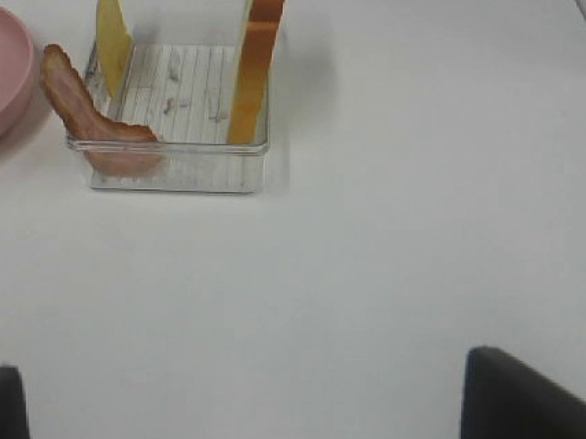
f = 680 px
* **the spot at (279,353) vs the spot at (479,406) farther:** the spot at (279,353)
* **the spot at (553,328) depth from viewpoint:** 41.9cm
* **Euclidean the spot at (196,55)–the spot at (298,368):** 30.1cm
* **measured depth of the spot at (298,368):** 38.9cm
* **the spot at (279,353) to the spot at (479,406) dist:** 28.6cm
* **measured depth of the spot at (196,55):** 57.5cm
